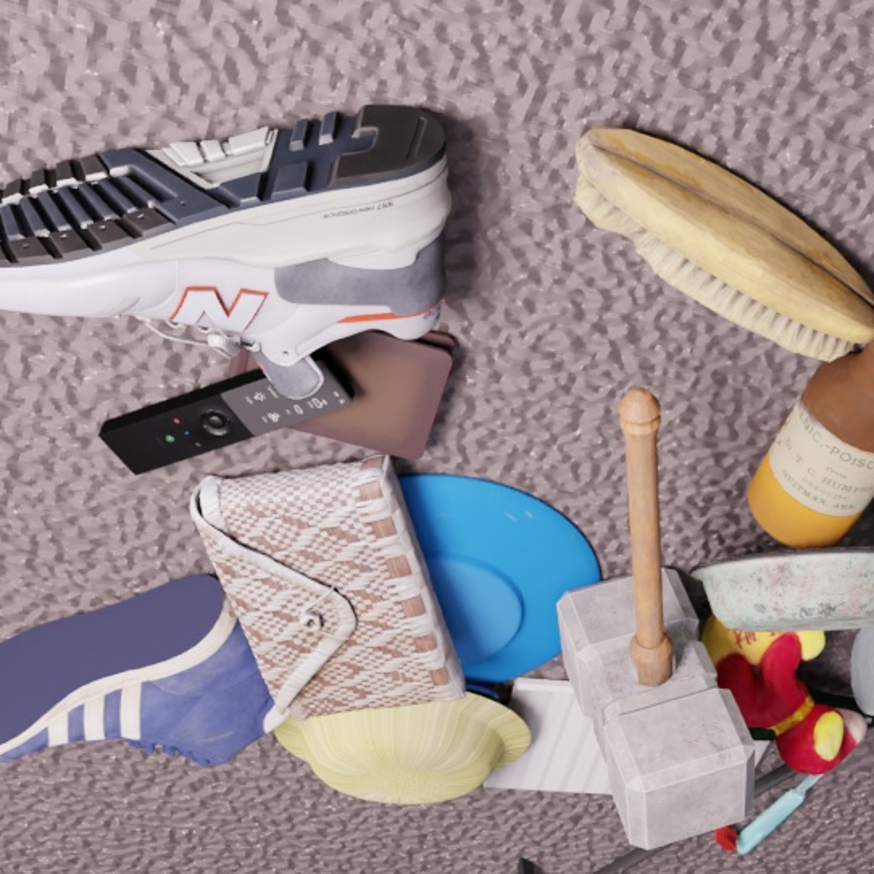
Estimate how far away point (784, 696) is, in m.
0.985
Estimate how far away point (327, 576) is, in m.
0.890
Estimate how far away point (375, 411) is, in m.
0.817
